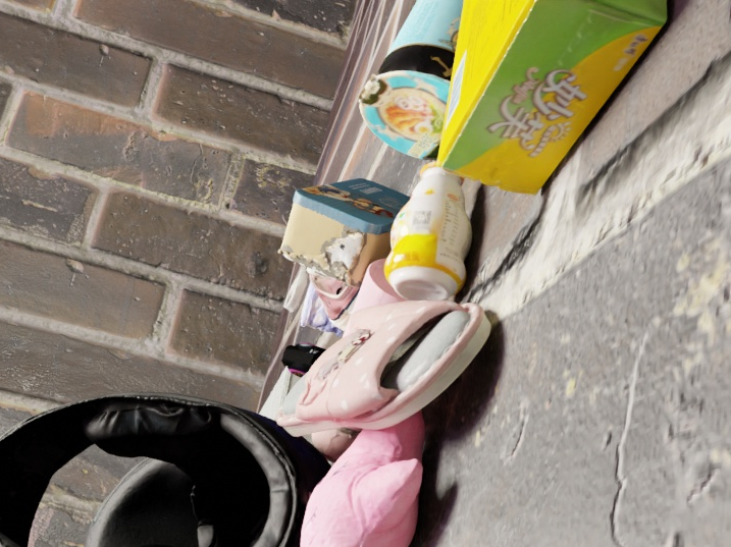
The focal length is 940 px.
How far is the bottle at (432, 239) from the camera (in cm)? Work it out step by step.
Edge pixels: (438, 166), (414, 300)
Physical size across the view ≈ 10.5 cm
Size in the image = √((438 - 414)² + (300 - 166)²) = 136 px
Depth = focal length × physical size / size in the image = 940 × 10.5 / 136 = 72.6 cm
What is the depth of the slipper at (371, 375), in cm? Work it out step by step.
Edge pixels: (276, 419), (492, 324)
Physical size across the view ≈ 17.4 cm
Size in the image = √((492 - 276)² + (419 - 324)²) = 236 px
Depth = focal length × physical size / size in the image = 940 × 17.4 / 236 = 69.3 cm
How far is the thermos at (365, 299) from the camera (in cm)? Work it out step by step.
Edge pixels: (383, 258), (316, 446)
Physical size across the view ≈ 18.0 cm
Size in the image = √((383 - 316)² + (446 - 258)²) = 200 px
Depth = focal length × physical size / size in the image = 940 × 18.0 / 200 = 84.6 cm
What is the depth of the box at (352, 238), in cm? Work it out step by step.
Edge pixels: (290, 209), (388, 247)
Physical size across the view ≈ 9.8 cm
Size in the image = √((388 - 290)² + (247 - 209)²) = 105 px
Depth = focal length × physical size / size in the image = 940 × 9.8 / 105 = 87.7 cm
